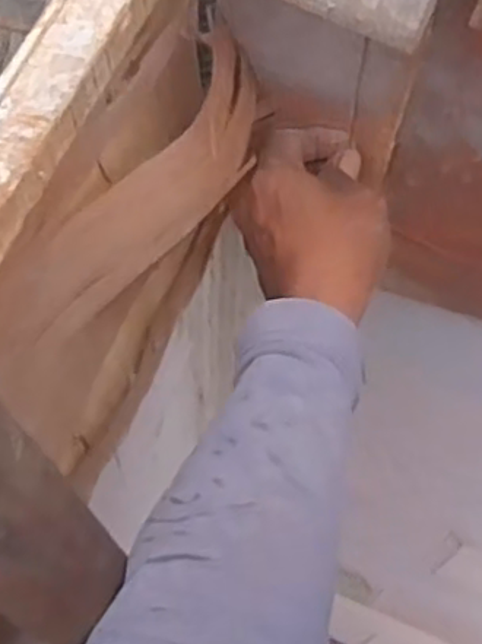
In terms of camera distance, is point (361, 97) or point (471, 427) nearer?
point (361, 97)

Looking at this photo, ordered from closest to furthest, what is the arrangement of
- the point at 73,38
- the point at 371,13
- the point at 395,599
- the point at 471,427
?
1. the point at 73,38
2. the point at 371,13
3. the point at 471,427
4. the point at 395,599

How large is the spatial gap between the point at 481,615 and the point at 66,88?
1.305m

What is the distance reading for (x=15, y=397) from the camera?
43.4 centimetres

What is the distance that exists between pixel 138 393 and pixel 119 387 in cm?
3.2

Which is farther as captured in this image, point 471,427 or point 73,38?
point 471,427

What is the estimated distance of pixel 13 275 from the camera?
1.309 ft

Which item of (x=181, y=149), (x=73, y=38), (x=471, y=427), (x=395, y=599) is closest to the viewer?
(x=73, y=38)

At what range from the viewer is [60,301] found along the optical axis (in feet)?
1.429

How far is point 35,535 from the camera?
28.9 centimetres

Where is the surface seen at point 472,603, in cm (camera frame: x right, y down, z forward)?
(37.4, 45.7, 140.6)

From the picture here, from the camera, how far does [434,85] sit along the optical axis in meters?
0.490

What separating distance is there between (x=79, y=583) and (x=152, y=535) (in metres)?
0.054

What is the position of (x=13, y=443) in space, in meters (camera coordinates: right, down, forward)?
(-0.073, 0.039, 0.272)

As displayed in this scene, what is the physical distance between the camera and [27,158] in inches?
12.98

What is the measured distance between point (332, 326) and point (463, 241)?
7.80 inches

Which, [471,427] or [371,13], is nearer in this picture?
[371,13]

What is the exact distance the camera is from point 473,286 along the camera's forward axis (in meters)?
0.631

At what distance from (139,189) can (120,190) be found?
0.012 m

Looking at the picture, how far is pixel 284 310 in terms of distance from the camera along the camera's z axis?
448 millimetres

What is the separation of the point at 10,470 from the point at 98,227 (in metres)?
0.191

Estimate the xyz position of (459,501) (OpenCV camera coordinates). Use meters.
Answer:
(0.267, 0.221, 1.069)

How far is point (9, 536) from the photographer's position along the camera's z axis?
0.913 feet
